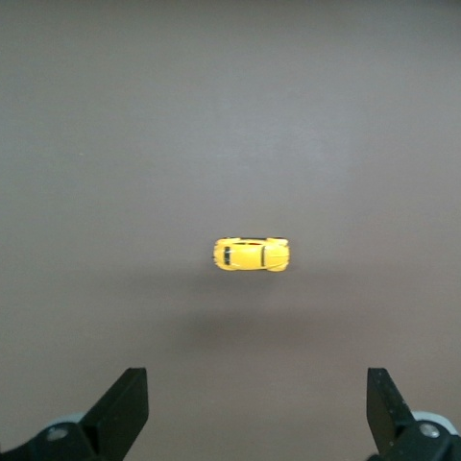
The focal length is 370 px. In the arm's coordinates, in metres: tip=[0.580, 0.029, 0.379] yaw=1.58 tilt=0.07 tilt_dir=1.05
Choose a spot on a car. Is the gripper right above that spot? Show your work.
Car: pixel (251, 255)
Going straight down, the gripper lands at: (259, 248)
Offset right in the image ≈ -0.012 m
Offset up in the image ≈ -0.010 m
Image right, in the arm's axes = (cos(yaw), sin(yaw)) = (cos(1.58), sin(1.58)) = (-0.009, 1.000)
Image up, in the arm's axes = (-sin(yaw), cos(yaw)) = (-1.000, -0.009)
Move = offset right × image right + offset up × image up = -0.012 × (-0.009, 1.000) + (-0.010) × (-1.000, -0.009) = (0.010, -0.012) m
Goal = tip + move = (0.580, 0.029) + (0.010, -0.012) = (0.590, 0.017) m
Distance to move = √(0.010² + (-0.012)²) = 0.016 m
Lined up (within 0.02 m)? 0.016 < 0.02, so yes
